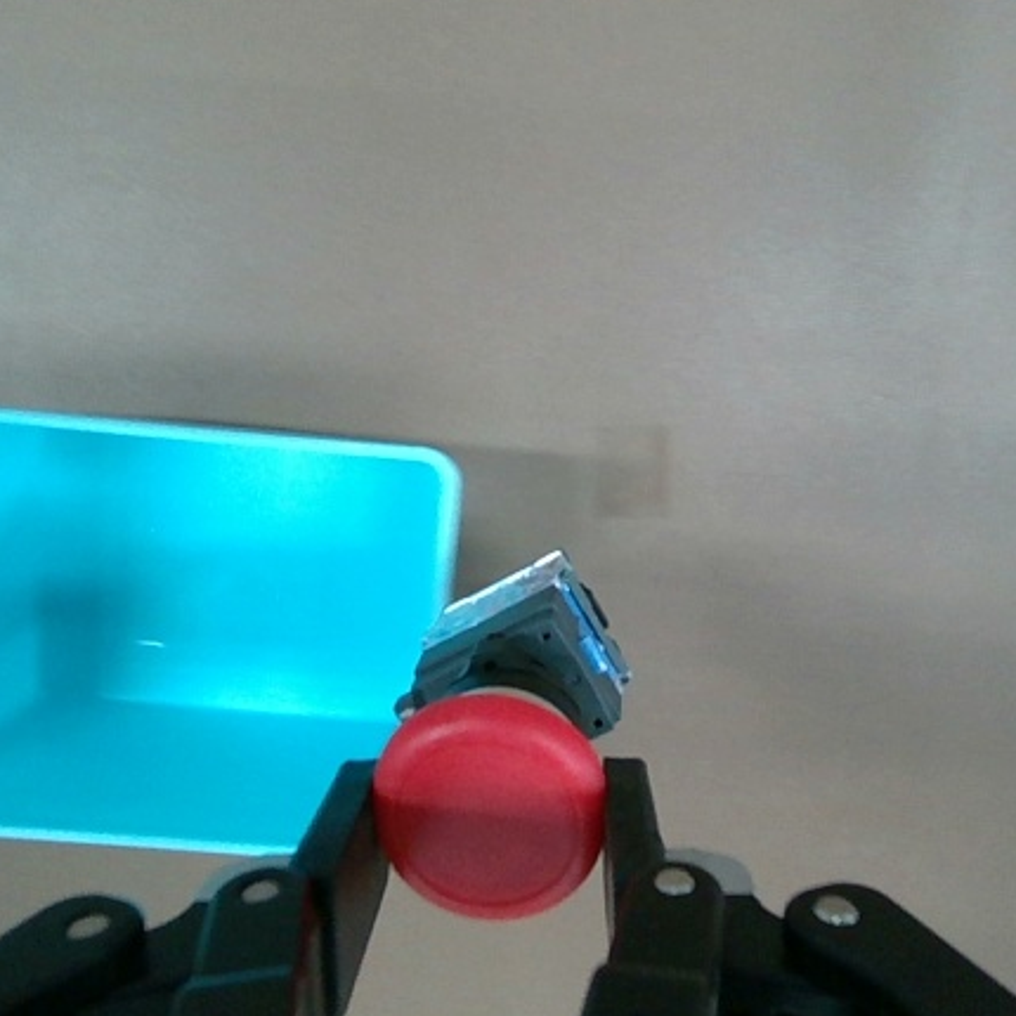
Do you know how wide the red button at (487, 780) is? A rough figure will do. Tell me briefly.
Just about 3 centimetres.

